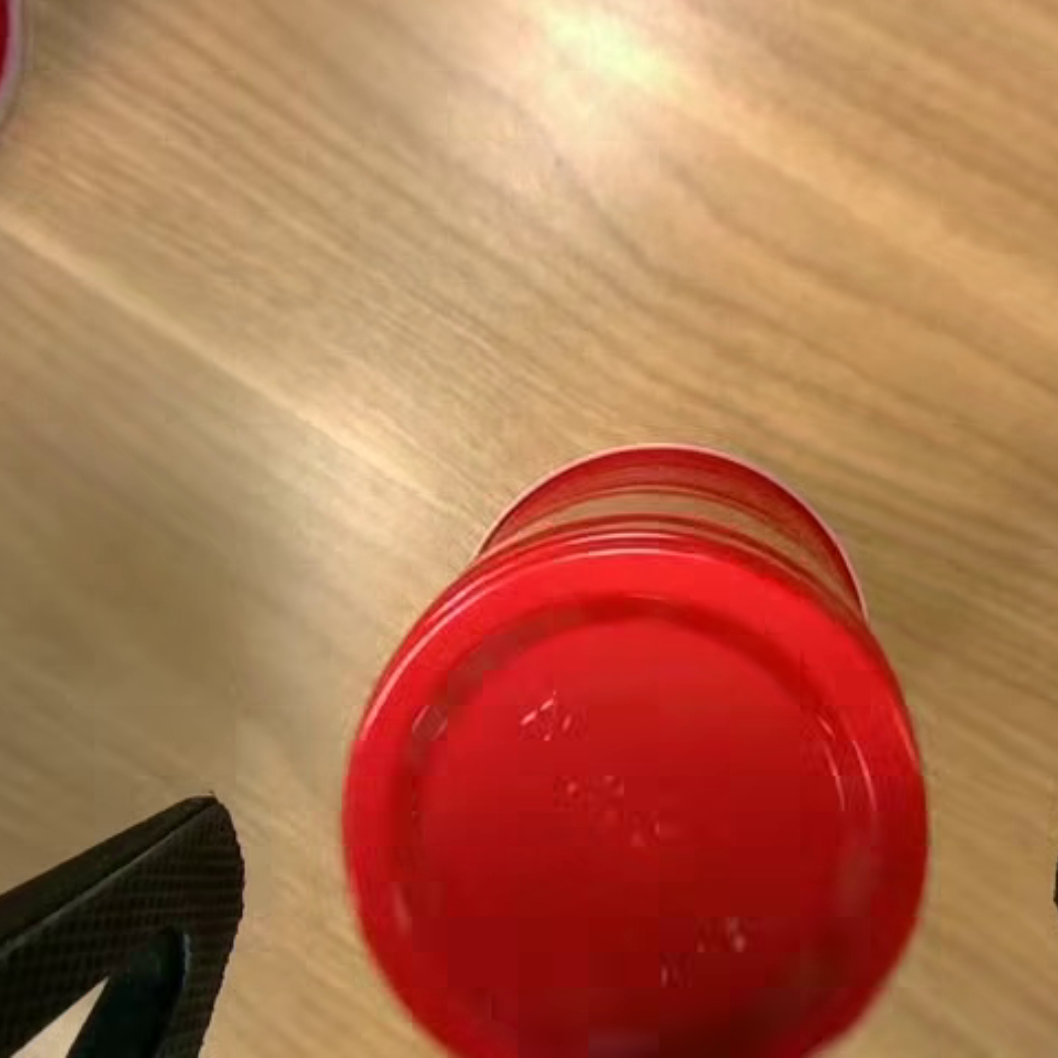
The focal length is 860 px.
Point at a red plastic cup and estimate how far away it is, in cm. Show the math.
Location: (638, 832)
Edges: (353, 752), (915, 752)
Size in the image = 915 - 353 = 562 px
Physical size ≈ 5.8 cm
Distance from the camera = focal length · physical size / size in the image = 860 · 5.8 / 562 = 8.9 cm
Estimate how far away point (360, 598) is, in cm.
20.4
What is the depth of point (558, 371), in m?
0.200
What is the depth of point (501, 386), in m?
0.201
